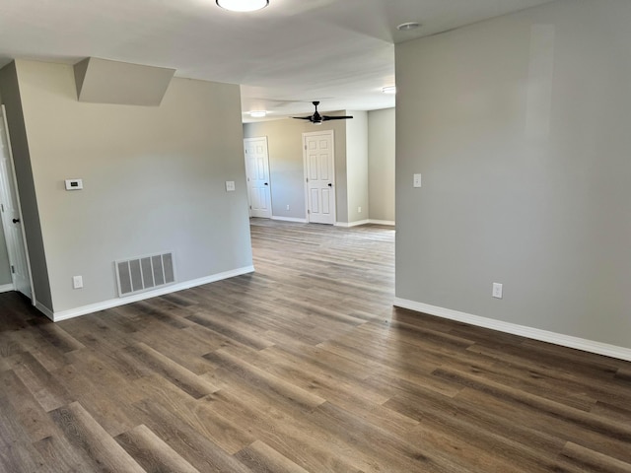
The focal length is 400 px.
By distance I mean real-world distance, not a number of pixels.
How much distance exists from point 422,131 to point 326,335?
196 cm

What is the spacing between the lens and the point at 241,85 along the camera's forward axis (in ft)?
16.9

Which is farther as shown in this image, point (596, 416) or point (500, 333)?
point (500, 333)

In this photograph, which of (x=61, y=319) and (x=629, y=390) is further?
(x=61, y=319)

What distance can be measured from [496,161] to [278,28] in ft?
6.38

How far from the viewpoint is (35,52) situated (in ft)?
11.0

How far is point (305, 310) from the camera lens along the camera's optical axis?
3994 mm

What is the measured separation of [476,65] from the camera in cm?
316

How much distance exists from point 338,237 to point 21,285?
490cm

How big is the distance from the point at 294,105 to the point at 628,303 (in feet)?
19.5

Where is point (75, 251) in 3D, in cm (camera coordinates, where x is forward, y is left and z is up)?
(402, 239, -15)

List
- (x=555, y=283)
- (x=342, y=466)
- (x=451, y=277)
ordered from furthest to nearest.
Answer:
(x=451, y=277) > (x=555, y=283) > (x=342, y=466)

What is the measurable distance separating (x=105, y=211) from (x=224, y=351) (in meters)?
2.11

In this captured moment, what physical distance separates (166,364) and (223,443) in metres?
1.11

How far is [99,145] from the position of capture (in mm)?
4062

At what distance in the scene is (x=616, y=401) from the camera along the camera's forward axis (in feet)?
7.64

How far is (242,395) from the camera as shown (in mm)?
2551

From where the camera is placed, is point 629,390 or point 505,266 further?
point 505,266

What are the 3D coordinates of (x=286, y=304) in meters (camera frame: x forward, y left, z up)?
(4.18, 0.30, -0.71)

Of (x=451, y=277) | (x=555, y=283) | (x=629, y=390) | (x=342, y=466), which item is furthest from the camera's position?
(x=451, y=277)

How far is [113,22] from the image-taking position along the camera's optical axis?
8.87 ft

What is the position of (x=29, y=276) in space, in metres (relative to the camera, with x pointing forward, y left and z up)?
(4.44, 3.15, -0.44)

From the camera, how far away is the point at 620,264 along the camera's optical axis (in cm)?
272
